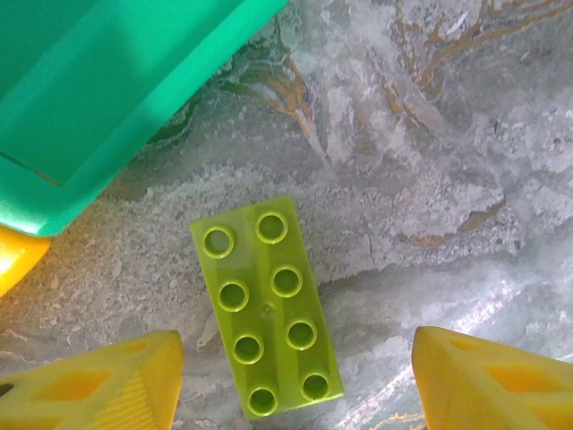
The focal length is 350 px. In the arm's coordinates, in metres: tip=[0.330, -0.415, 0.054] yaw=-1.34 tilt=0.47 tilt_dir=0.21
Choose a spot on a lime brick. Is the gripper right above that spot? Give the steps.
Lime brick: pixel (266, 331)
Spot straight below the gripper: (295, 332)
Error right in the image ≈ -0.009 m
Error up in the image ≈ 0.000 m
Image right, in the arm's axes = (cos(yaw), sin(yaw)) = (cos(-1.34), sin(-1.34)) = (0.229, -0.973)
Image up, in the arm's axes = (-sin(yaw), cos(yaw)) = (0.973, 0.229)
Move = error right × image right + error up × image up = -0.009 × (0.229, -0.973) + 0.000 × (0.973, 0.229) = (-0.002, 0.009) m
Target = tip + move = (0.330, -0.415) + (-0.002, 0.009) = (0.328, -0.406) m
Distance to move = √((-0.002)² + 0.009²) = 0.009 m
Lined up (within 0.02 m)? 0.009 < 0.02, so yes
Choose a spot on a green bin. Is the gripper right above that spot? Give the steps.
Green bin: pixel (89, 90)
Spot straight below the gripper: (295, 332)
Error right in the image ≈ -0.047 m
Error up in the image ≈ 0.065 m
Image right, in the arm's axes = (cos(yaw), sin(yaw)) = (cos(-1.34), sin(-1.34)) = (0.229, -0.973)
Image up, in the arm's axes = (-sin(yaw), cos(yaw)) = (0.973, 0.229)
Move = error right × image right + error up × image up = -0.047 × (0.229, -0.973) + 0.065 × (0.973, 0.229) = (0.052, 0.061) m
Target = tip + move = (0.330, -0.415) + (0.052, 0.061) = (0.382, -0.354) m
Distance to move = √(0.052² + 0.061²) = 0.080 m
Lined up (within 0.02 m)? 0.080 ≥ 0.02, so no
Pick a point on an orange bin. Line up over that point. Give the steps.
Orange bin: pixel (11, 255)
Spot straight below the gripper: (295, 332)
Error right in the image ≈ -0.073 m
Error up in the image ≈ 0.025 m
Image right, in the arm's axes = (cos(yaw), sin(yaw)) = (cos(-1.34), sin(-1.34)) = (0.229, -0.973)
Image up, in the arm's axes = (-sin(yaw), cos(yaw)) = (0.973, 0.229)
Move = error right × image right + error up × image up = -0.073 × (0.229, -0.973) + 0.025 × (0.973, 0.229) = (0.008, 0.077) m
Target = tip + move = (0.330, -0.415) + (0.008, 0.077) = (0.338, -0.338) m
Distance to move = √(0.008² + 0.077²) = 0.077 m
Lined up to begin with (within 0.02 m)? 0.077 ≥ 0.02, so no
